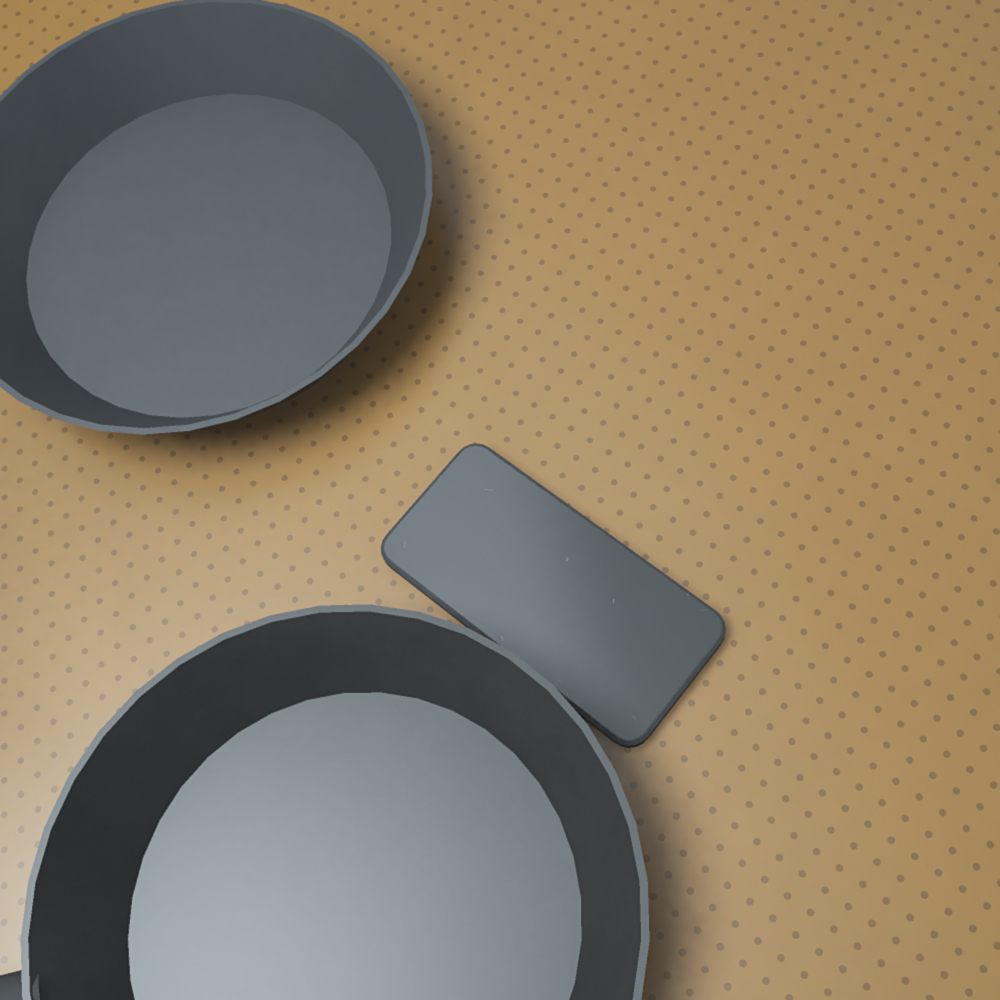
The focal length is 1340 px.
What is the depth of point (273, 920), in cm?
54.6
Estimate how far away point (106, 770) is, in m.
0.544
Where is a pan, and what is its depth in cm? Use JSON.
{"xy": [201, 213], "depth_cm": 67.7}
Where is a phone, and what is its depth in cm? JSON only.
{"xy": [555, 593], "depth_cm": 57.9}
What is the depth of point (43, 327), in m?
0.662
